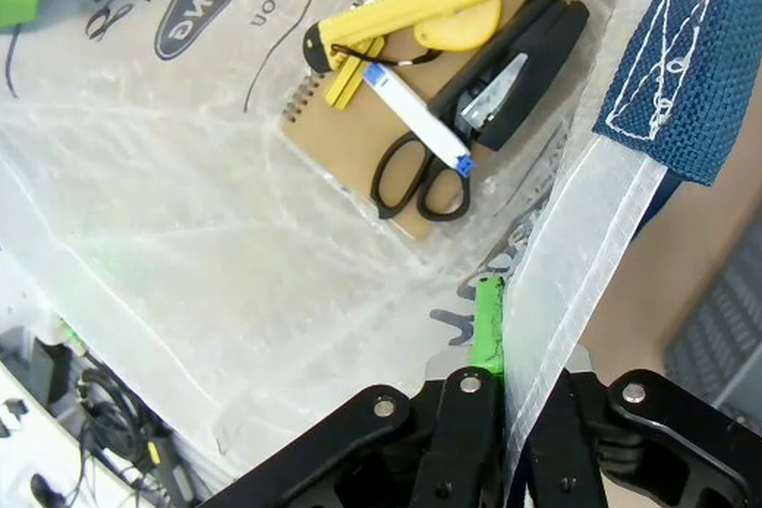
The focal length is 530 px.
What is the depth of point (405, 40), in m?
0.261
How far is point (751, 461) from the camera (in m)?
0.072
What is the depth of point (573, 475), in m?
0.077
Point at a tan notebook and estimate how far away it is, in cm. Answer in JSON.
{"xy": [353, 123], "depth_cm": 28.2}
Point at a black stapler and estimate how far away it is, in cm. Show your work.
Pixel: (515, 72)
Edges: (466, 123), (578, 1)
Span in the image = √((578 − 466)² + (123 − 1)²) = 166 px
True span ≈ 7.8 cm
Depth = focal length × true span ÷ span in the image = 530 × 7.8 ÷ 166 = 24.9 cm
